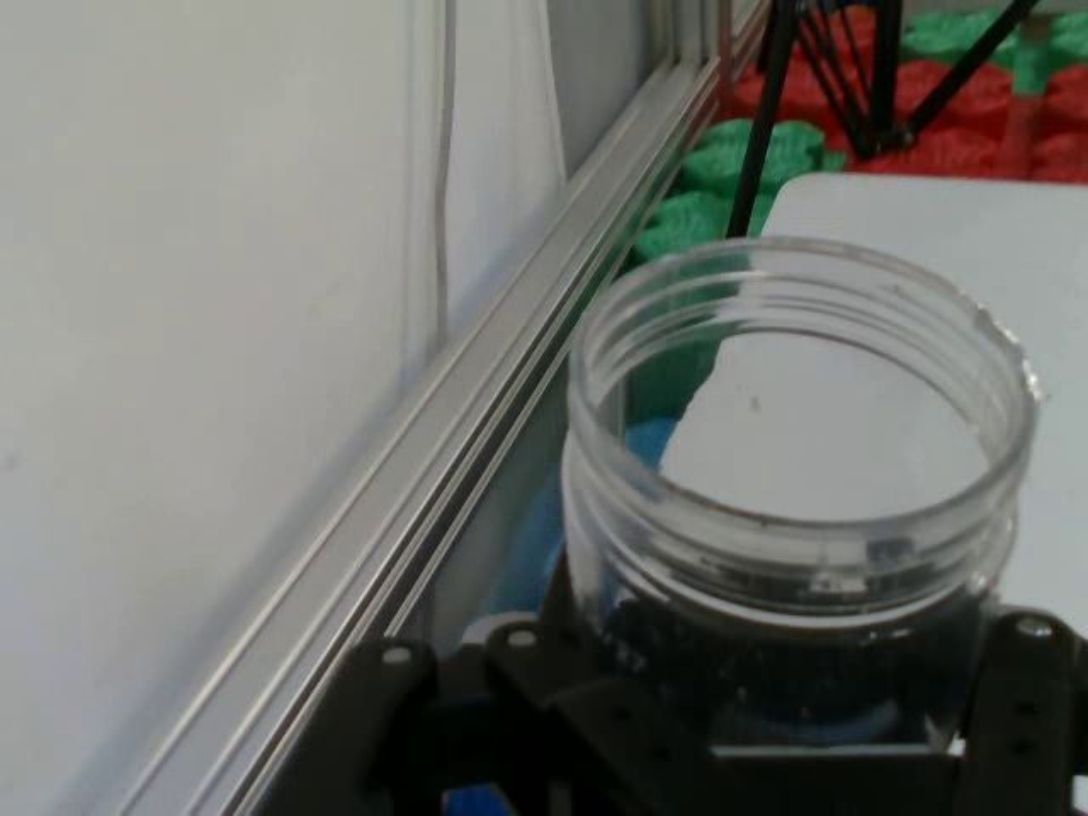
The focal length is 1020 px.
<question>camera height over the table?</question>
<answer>The camera is at 15.2 inches.</answer>
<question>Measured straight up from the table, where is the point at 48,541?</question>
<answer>It's 3.9 inches up.</answer>
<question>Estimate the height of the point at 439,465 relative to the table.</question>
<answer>It's 0.0 inches up.</answer>
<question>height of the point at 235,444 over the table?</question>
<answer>It's 2.3 inches up.</answer>
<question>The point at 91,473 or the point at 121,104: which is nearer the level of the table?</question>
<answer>It's the point at 91,473.</answer>
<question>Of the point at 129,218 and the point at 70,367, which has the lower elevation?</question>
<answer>It's the point at 70,367.</answer>
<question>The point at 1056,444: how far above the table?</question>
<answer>It's 0.0 inches up.</answer>
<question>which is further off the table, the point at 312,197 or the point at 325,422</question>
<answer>It's the point at 312,197.</answer>
